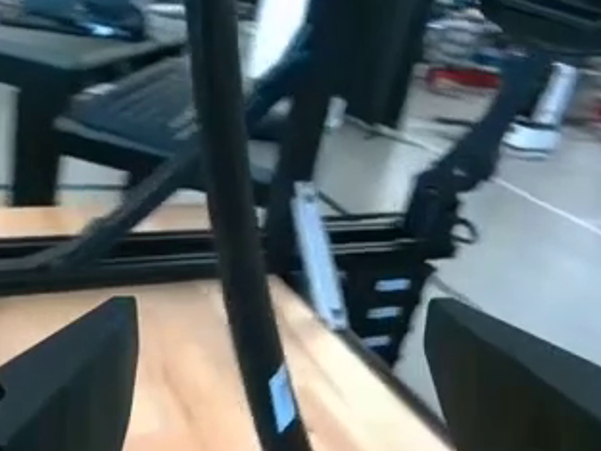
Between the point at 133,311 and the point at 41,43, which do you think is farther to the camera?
the point at 41,43

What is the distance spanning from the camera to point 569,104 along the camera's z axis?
549.9 cm

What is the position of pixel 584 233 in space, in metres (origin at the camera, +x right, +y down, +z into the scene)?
(1.643, 0.042, 3.838)

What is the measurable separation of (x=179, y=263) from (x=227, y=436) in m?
0.220

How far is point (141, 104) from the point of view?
819 mm

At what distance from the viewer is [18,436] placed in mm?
59

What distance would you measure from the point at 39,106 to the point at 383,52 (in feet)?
13.019

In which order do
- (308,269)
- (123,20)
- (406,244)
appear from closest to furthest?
(308,269) < (406,244) < (123,20)

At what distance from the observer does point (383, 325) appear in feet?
2.633

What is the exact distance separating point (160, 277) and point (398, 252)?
30.5 cm

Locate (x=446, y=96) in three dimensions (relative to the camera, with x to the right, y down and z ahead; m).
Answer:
(1.211, -1.091, 5.407)

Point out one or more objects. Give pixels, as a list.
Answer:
- handle (244, 248)

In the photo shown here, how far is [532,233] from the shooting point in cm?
365.1

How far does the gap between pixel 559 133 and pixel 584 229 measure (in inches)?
75.40

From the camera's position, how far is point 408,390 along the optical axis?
0.547 m

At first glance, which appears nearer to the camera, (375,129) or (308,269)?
(308,269)

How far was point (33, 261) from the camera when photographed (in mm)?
531

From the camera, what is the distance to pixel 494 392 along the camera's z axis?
0.290 feet
